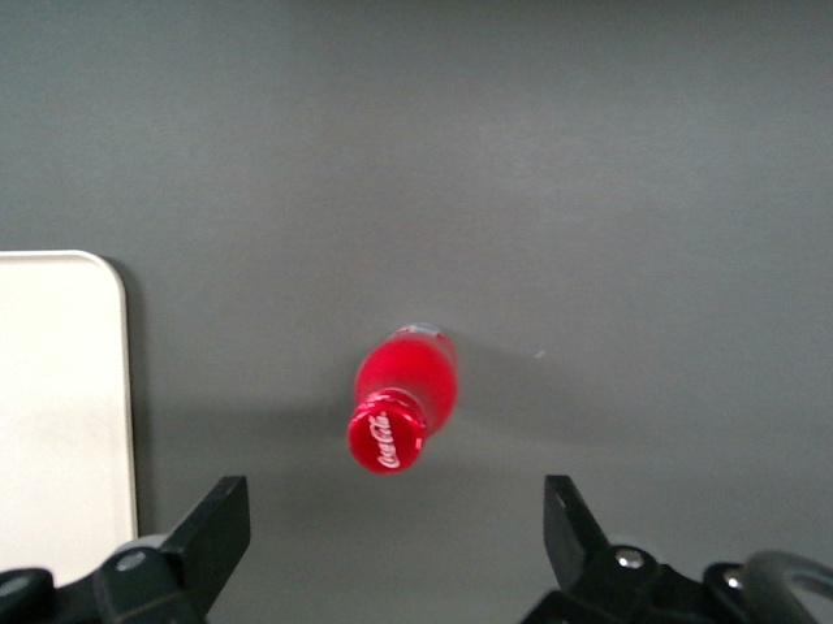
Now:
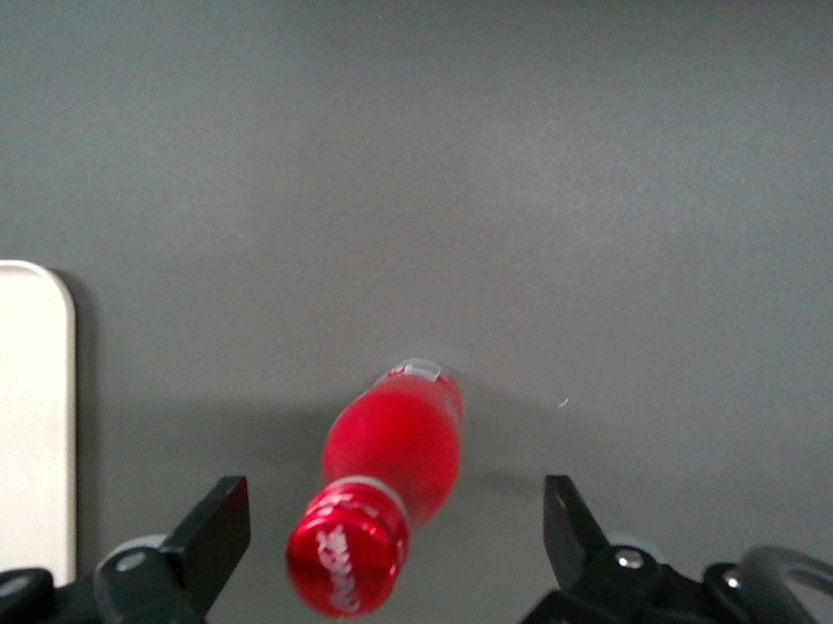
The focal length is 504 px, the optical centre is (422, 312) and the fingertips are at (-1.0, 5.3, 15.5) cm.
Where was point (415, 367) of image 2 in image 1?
[416, 326]
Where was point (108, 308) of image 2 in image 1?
[153, 292]
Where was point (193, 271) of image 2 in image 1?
[225, 255]
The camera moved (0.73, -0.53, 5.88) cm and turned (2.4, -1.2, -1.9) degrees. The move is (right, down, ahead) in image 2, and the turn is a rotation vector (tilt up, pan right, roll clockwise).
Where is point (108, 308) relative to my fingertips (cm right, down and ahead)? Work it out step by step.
Same point in image 1: (153, 292)
Lens distortion: small
With the camera's turn undone = (153, 292) rotated by (-2.4, 1.2, 1.9) degrees = (167, 305)
Shift in x = 167 - 108 = 59 px
Pixels from centre = 167 - 422 = -255 px
Depth = (focal length * move right - pixels from centre * move ahead) / shift = (504 * 0.73 - (-255) * 5.88) / 59 = (367.92 - (-1499.4)) / 59 = 1867.32 / 59 = 31.6 cm
Right of the camera: about -19.9 cm
Down from the camera: about -0.2 cm
From the fingertips = (right, down, depth) - fingertips = (-19.9, -0.2, 31.6) - (-1.0, 5.3, 15.5) = (-18.9, -5.5, 16.1) cm
Is that point where the fingertips would close? no
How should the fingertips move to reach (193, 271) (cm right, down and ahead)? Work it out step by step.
Same point in image 1: (225, 255)
Lens distortion: small
With the camera's turn undone = (225, 255) rotated by (-2.4, 1.2, 1.9) degrees = (239, 270)
Shift in x = 239 - 193 = 46 px
Pixels from centre = 239 - 422 = -183 px
Depth = (focal length * move right - pixels from centre * move ahead) / shift = (504 * 0.73 - (-183) * 5.88) / 46 = (367.92 - (-1076.04)) / 46 = 1443.96 / 46 = 31.4 cm
Right of the camera: about -14.5 cm
Down from the camera: about -2.6 cm
From the fingertips = (right, down, depth) - fingertips = (-14.5, -2.6, 31.4) - (-1.0, 5.3, 15.5) = (-13.5, -7.9, 15.9) cm
Is that point where the fingertips would close? no
